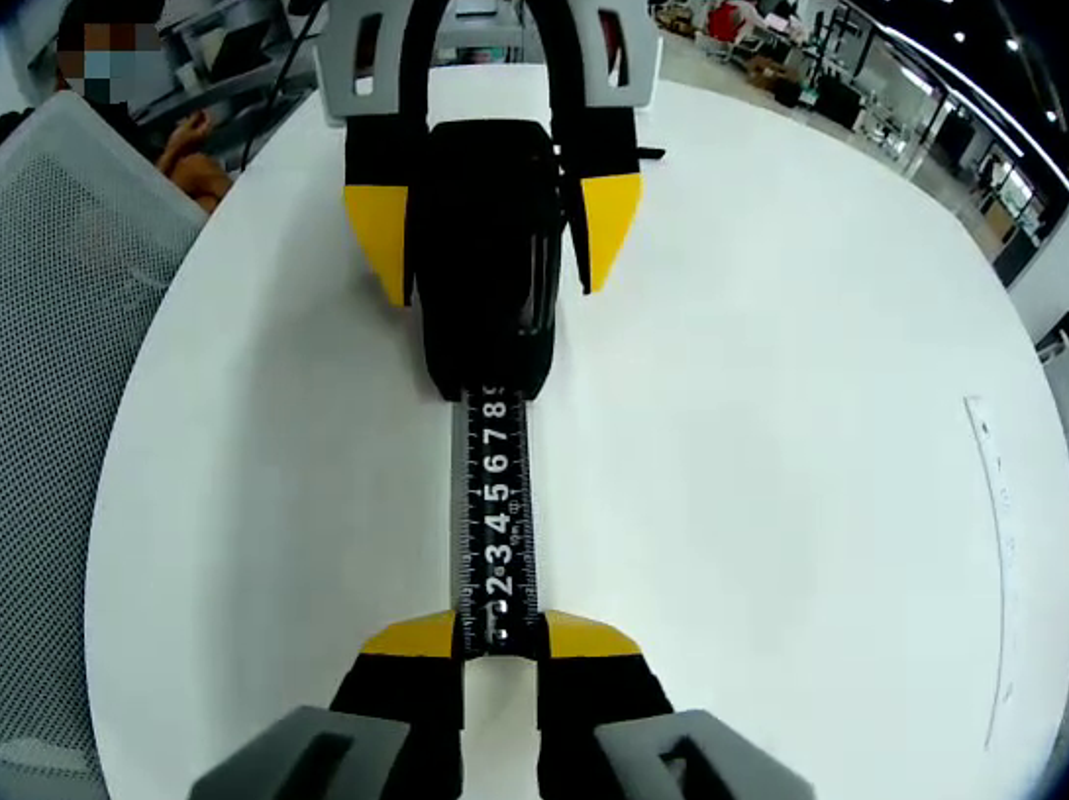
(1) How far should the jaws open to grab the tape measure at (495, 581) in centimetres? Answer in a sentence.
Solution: My estimate is 2.2 centimetres.
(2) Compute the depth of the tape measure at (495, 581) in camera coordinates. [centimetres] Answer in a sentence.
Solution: It's roughly 11.7 centimetres from the lens.
